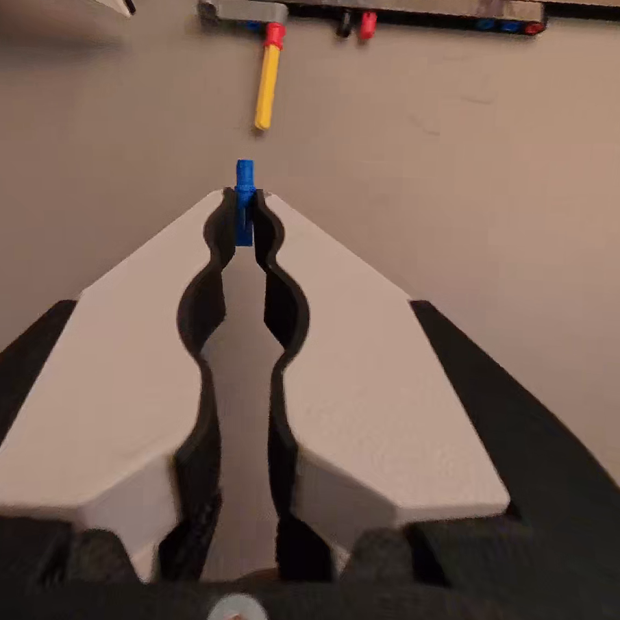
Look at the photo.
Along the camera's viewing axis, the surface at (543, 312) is 19 cm out.
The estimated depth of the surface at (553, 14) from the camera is 19 cm.
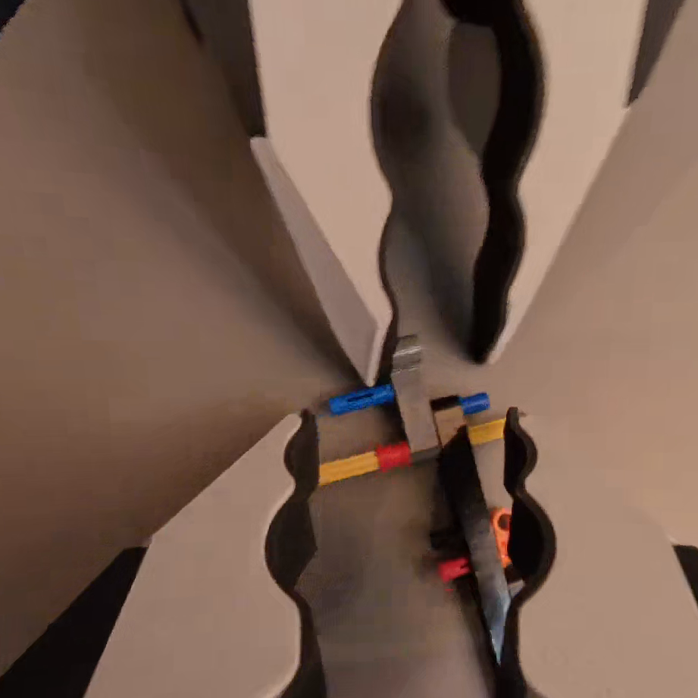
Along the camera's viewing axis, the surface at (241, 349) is 17 cm out.
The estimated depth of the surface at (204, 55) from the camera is 19 cm.
